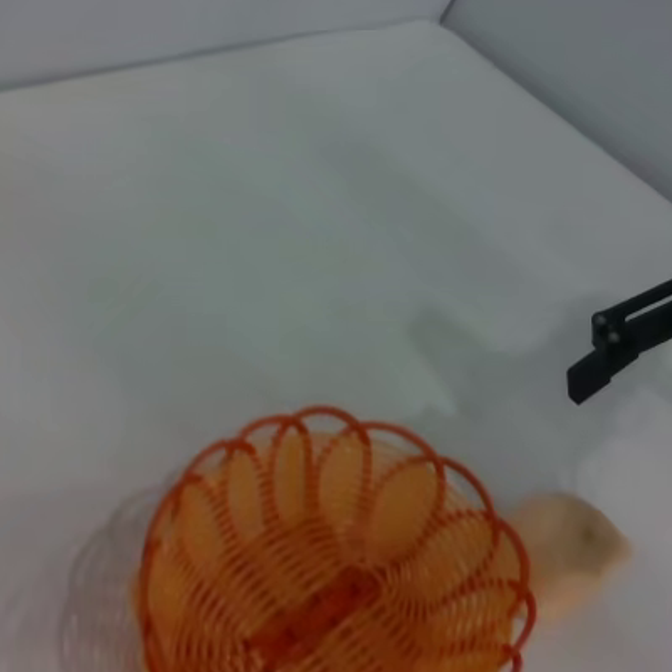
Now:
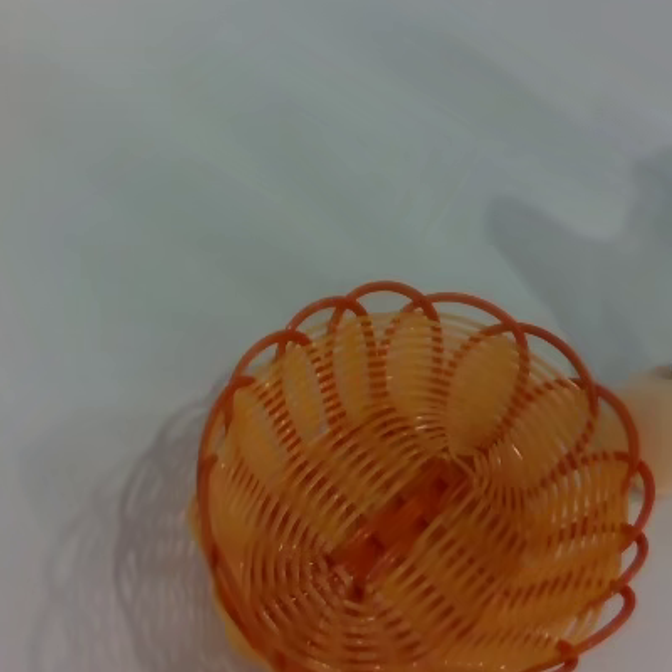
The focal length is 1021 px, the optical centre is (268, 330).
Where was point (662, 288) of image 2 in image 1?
[577, 439]
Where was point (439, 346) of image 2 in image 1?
[368, 469]
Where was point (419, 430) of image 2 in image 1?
[341, 540]
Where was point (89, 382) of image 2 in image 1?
[59, 461]
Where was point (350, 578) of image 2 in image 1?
[262, 662]
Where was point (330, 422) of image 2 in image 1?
[264, 523]
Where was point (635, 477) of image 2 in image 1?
[521, 604]
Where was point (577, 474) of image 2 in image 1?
[474, 596]
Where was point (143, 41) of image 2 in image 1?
[146, 163]
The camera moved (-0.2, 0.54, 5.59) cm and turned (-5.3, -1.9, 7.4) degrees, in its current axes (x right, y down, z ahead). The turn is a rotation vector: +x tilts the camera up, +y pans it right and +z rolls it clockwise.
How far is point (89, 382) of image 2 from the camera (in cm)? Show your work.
Match in image 1: (59, 461)
Lens distortion: small
Without the rotation = (59, 461) rotated by (5.3, 1.9, -7.4) degrees = (108, 389)
Parallax in x = 108 - 89 = 19 px
Pixels from centre = 108 - 268 = -160 px
Depth = (focal length · move right - pixels from centre · move ahead) / parallax = (1021 · (-0.2) - (-160) · 5.59) / 19 = (-204.2 - (-894.4)) / 19 = 690.2 / 19 = 36.3 cm
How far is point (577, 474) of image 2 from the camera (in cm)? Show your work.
Match in image 1: (474, 596)
Lens distortion: small
Without the rotation = (474, 596) rotated by (5.3, 1.9, -7.4) degrees = (532, 469)
Parallax in x = 532 - 577 = -45 px
Pixels from centre = 532 - 268 = 264 px
Depth = (focal length · move right - pixels from centre · move ahead) / parallax = (1021 · (-0.2) - 264 · 5.59) / (-45) = (-204.2 - 1475.76) / (-45) = -1679.96 / (-45) = 37.3 cm
